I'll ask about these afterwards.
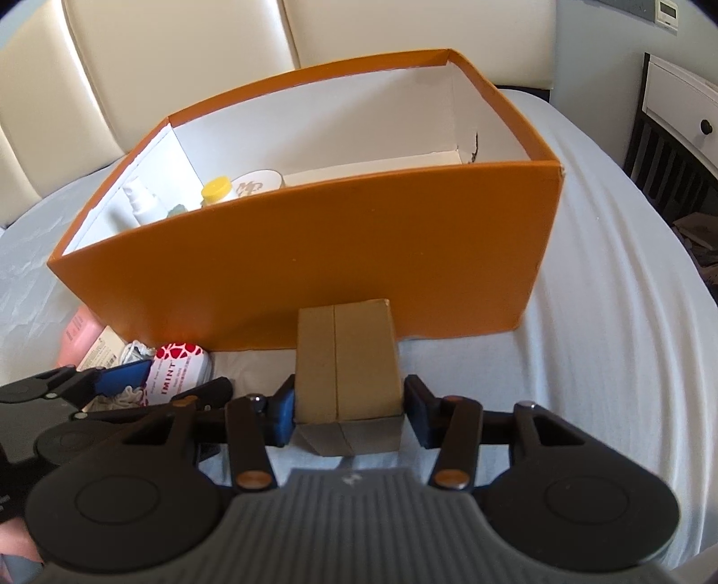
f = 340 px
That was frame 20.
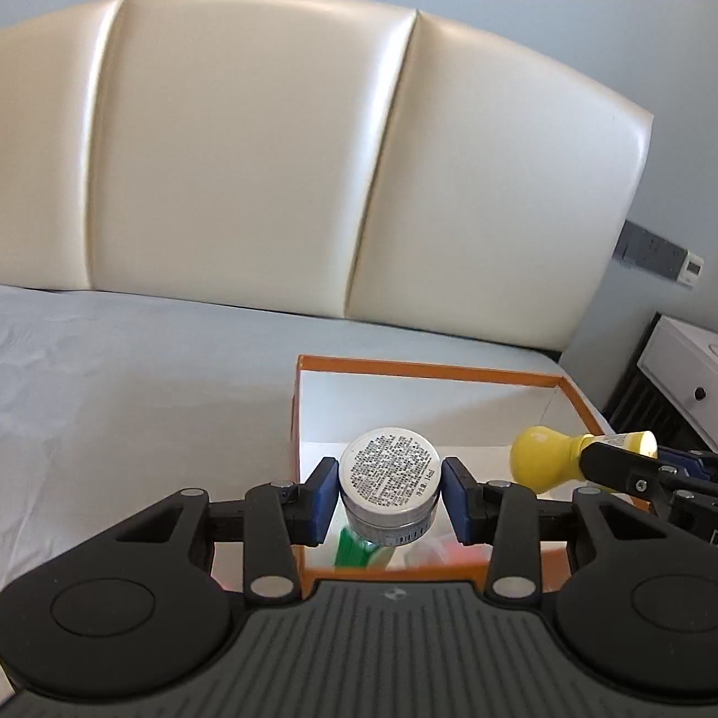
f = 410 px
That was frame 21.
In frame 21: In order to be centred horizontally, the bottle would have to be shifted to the left.
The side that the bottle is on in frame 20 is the left.
